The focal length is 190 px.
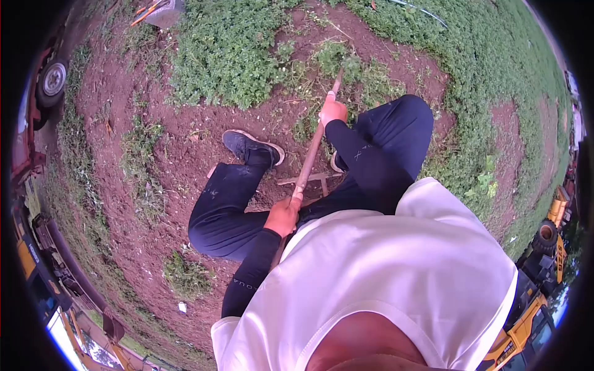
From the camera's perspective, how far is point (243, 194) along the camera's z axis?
1.914 feet

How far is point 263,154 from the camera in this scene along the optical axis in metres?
0.69

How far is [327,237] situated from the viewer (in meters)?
0.27

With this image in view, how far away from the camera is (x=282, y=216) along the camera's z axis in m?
0.41

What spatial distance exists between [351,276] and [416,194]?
15.8cm

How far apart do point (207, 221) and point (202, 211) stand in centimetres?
5.9

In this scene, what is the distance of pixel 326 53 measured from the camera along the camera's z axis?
421 mm

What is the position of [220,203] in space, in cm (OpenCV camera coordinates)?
(-24.1, 5.9, 52.3)

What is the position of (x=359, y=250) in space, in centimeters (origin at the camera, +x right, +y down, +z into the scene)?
(6.7, 7.8, 20.6)

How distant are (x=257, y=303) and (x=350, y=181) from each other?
35.1 centimetres

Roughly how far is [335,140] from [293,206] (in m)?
0.19

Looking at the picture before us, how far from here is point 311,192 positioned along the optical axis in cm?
85.4

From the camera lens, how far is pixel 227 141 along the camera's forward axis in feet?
2.40

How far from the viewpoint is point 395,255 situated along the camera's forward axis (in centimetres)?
16.8

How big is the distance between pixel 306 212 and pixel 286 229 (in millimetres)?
79

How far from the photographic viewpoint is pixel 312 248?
0.27 metres

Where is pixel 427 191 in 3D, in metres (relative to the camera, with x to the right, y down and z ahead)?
(0.188, 0.011, 0.239)
